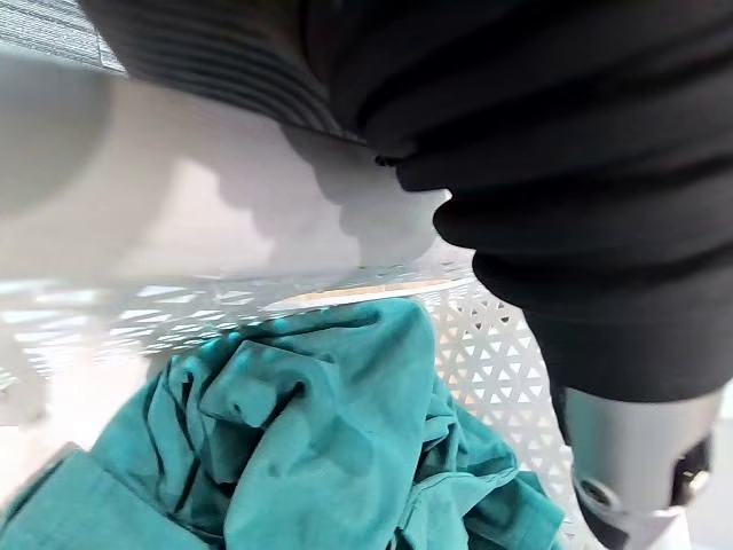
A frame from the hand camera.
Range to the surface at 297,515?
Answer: That's 5.4 in.
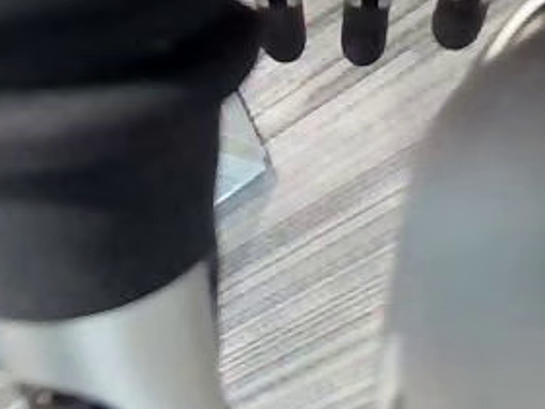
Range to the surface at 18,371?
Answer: That's 2.5 in.
